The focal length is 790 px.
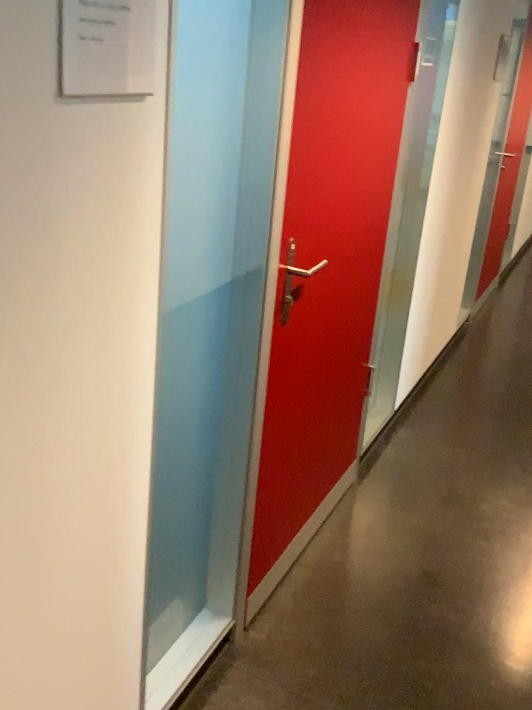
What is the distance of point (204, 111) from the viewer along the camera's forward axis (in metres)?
1.59

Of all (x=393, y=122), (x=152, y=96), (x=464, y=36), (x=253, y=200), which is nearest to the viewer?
(x=152, y=96)

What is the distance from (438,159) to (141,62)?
2.29 m

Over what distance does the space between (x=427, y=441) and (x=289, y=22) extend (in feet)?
7.25

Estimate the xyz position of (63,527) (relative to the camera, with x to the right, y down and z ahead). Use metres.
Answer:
(-0.33, 0.28, 1.32)

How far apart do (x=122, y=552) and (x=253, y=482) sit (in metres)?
0.61

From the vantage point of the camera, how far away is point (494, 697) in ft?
6.97

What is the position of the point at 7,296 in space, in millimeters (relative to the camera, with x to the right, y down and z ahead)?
(-343, -78, 1056)

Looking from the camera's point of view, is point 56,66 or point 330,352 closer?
point 56,66

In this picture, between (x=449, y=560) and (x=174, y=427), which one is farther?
(x=449, y=560)

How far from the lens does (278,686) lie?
6.91ft

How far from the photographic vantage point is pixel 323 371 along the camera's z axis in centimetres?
248

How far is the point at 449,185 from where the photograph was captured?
3.53m

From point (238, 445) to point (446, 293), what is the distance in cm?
241

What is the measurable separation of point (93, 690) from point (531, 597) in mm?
1513

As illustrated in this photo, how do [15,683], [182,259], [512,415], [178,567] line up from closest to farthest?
[15,683] → [182,259] → [178,567] → [512,415]

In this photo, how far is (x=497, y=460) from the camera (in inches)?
132

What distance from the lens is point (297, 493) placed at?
8.21 ft

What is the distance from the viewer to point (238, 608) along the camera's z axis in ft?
7.41

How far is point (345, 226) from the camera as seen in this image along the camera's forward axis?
2311 mm

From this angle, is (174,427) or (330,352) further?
(330,352)

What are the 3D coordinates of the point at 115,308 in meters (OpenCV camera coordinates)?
(-0.25, -0.08, 1.30)

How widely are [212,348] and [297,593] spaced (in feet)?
3.21
